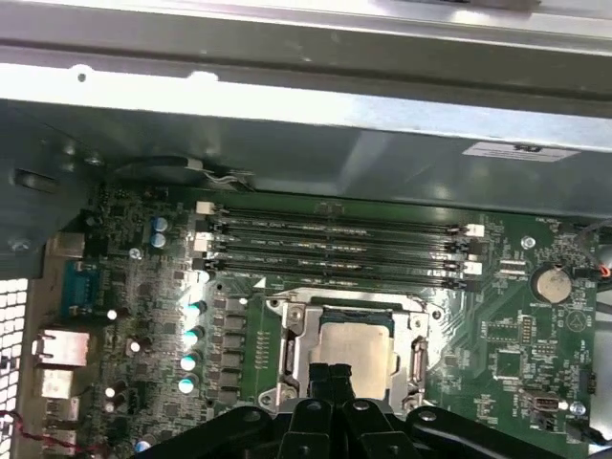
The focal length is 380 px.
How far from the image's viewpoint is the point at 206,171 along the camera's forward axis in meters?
0.19

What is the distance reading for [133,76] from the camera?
72 mm

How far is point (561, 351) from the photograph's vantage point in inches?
8.70

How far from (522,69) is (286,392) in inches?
7.48

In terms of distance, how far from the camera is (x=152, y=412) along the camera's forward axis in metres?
0.21

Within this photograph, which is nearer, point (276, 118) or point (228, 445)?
point (276, 118)

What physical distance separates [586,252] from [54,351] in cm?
28.4

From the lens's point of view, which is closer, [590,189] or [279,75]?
[279,75]

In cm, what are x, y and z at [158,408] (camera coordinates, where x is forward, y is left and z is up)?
(21.4, 8.3, -10.0)

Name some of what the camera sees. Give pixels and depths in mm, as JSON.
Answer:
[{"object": "grey case wall", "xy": [287, 143], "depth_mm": 136}, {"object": "green motherboard", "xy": [516, 334], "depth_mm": 221}]

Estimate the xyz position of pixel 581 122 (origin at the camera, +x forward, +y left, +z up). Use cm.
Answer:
(7.3, -5.4, 2.2)

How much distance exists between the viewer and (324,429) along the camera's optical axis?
0.10 meters

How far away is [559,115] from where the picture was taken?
0.07 metres

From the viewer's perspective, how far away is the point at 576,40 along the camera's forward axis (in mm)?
257

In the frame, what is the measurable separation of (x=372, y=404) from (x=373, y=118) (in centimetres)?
8.4

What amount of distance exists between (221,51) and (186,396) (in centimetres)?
19.9

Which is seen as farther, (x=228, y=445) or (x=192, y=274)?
(x=192, y=274)

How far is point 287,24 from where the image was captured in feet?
0.23
